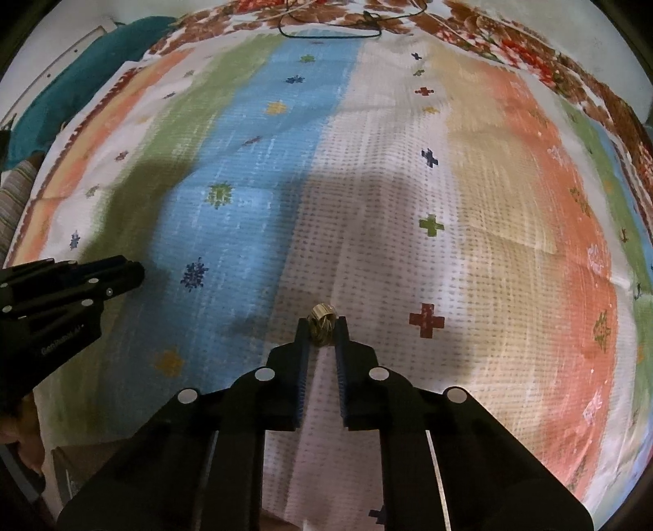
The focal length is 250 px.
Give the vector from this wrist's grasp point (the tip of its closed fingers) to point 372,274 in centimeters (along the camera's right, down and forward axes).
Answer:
(2.4, -3.2, 0.6)

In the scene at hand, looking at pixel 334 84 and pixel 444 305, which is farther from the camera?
pixel 334 84

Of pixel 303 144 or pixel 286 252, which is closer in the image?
pixel 286 252

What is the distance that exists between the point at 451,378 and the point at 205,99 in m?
0.344

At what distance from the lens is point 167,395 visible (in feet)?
0.384

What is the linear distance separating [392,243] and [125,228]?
0.691ft

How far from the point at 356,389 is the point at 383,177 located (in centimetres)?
12.9

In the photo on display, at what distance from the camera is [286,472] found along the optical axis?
9.9 centimetres

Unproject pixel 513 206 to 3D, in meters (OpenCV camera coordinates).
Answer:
(0.141, -0.045, 0.147)

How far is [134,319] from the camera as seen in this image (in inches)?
5.30

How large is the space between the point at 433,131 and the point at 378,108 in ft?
0.173

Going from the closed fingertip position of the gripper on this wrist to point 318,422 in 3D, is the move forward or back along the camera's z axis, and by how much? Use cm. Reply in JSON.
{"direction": "back", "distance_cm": 2.1}

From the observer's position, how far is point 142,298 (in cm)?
14.0

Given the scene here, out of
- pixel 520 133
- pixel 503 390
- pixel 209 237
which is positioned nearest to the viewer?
pixel 503 390

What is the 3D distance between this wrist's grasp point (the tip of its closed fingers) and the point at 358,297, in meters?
0.026

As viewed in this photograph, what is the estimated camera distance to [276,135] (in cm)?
17.7

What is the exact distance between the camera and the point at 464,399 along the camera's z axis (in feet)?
0.202

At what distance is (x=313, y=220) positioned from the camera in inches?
5.85

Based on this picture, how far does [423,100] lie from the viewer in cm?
19.1

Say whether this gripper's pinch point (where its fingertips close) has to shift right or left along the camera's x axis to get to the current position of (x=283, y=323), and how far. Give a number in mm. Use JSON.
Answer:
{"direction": "left", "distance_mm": 24}

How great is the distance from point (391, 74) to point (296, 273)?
0.830ft

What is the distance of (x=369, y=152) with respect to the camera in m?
0.162

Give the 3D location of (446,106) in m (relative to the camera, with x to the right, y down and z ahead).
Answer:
(0.114, -0.152, 0.183)

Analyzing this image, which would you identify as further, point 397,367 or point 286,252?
point 286,252

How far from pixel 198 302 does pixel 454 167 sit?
19.8 centimetres

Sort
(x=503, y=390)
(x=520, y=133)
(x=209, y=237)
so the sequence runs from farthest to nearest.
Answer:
(x=520, y=133) → (x=209, y=237) → (x=503, y=390)

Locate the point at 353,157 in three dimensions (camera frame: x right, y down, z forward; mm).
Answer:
(19, -76, 162)
